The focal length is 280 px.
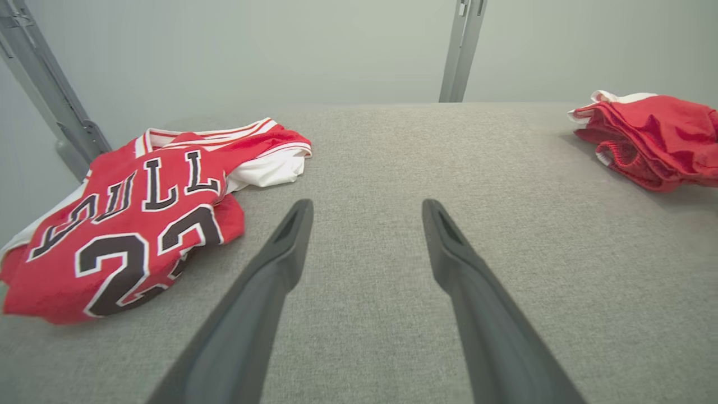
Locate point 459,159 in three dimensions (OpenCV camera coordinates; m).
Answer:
(0.118, -0.040, 0.321)

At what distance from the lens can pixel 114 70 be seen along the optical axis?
64.8cm

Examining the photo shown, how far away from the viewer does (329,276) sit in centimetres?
21.0

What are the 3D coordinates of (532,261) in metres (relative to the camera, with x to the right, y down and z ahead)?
(0.141, 0.056, 0.220)

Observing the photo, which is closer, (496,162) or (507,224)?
(507,224)

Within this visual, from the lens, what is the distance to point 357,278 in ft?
0.69

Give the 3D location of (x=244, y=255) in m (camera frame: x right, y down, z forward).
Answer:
(-0.092, 0.051, 0.223)

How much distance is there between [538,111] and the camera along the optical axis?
44.4 cm

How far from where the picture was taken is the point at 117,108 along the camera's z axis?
704 millimetres

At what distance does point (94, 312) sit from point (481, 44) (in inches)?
34.11

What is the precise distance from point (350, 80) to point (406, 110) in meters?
0.35

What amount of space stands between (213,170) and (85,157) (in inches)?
28.34

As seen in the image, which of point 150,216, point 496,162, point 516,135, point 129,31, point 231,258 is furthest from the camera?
point 129,31

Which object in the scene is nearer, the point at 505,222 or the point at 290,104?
the point at 505,222

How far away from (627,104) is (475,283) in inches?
15.71

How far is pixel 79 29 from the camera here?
0.58 m

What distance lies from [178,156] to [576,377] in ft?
1.13

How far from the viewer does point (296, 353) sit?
0.572 ft

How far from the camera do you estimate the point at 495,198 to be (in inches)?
10.65

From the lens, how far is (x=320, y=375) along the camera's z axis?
167 millimetres

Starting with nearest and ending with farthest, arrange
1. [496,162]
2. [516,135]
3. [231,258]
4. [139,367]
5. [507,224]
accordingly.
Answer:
[139,367] < [231,258] < [507,224] < [496,162] < [516,135]

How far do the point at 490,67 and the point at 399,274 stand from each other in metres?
0.75

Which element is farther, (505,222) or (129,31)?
(129,31)
